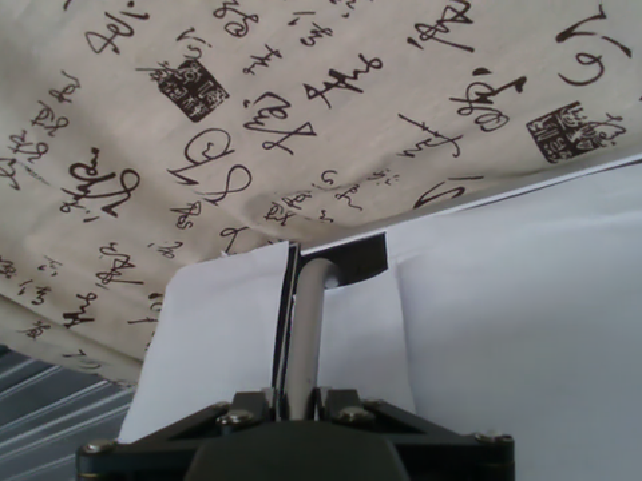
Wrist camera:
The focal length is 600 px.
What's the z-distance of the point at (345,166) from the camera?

Roughly 34.9 cm.

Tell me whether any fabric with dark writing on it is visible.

Yes, at the top.

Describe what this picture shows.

A dark gripper is at a pale grey bar in front of white panels, with a beige cloth covered in dark calligraphy and square seal marks above and a grey ridged surface at the lower left.

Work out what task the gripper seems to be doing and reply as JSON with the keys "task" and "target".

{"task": "reaching for or gripping a handle", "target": "pale grey bar in front of a white panel"}

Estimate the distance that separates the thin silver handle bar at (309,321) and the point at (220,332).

Roughly 7.3 cm.

